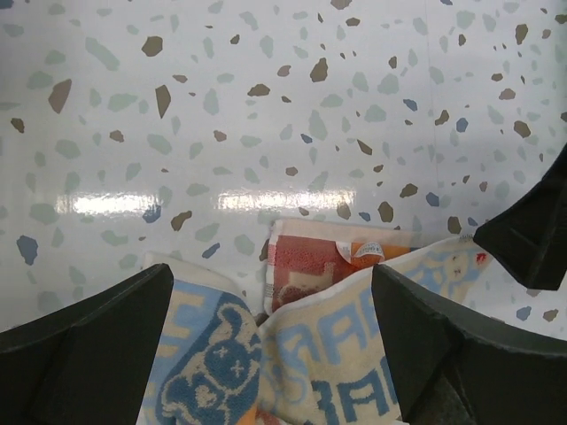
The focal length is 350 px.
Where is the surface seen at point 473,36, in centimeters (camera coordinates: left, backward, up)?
(-18.5, -34.3, 17.9)

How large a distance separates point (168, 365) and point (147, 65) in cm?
23.3

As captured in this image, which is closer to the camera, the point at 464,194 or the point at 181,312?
the point at 181,312

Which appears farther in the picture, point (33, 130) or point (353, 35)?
point (353, 35)

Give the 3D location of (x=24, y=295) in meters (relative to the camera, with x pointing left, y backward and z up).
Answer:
(0.190, -0.245, -0.057)

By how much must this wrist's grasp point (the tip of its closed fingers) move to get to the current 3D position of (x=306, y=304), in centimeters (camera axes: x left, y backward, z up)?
(-2.2, -11.8, -4.4)

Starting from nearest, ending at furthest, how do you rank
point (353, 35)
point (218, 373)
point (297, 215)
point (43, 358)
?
point (43, 358) → point (218, 373) → point (297, 215) → point (353, 35)

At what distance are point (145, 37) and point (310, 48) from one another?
5.41 inches

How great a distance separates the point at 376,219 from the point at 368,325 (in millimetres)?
92

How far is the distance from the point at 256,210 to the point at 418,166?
157 millimetres

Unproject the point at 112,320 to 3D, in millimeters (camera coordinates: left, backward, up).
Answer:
(50, -98, -30)

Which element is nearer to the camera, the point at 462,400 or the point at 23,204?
the point at 462,400

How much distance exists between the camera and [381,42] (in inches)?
12.59

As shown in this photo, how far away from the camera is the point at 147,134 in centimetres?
27.0

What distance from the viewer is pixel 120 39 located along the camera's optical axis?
0.27m

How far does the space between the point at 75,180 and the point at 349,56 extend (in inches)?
9.90

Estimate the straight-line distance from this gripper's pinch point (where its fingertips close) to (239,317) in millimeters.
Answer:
128

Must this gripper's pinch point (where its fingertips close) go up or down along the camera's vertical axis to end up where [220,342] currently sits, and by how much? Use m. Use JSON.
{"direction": "down", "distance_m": 0.069}

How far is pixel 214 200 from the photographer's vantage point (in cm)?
27.8

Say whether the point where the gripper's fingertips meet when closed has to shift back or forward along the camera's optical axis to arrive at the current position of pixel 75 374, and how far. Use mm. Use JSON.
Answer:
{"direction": "back", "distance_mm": 67}

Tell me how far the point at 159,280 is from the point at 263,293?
0.15m

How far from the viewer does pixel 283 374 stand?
0.27 metres

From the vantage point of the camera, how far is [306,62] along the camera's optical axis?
0.993 feet

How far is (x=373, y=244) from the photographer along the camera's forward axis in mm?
302

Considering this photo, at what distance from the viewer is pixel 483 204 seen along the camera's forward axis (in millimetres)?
331

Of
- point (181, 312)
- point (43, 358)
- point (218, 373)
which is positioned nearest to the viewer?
point (43, 358)

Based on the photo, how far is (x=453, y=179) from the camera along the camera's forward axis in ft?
1.07
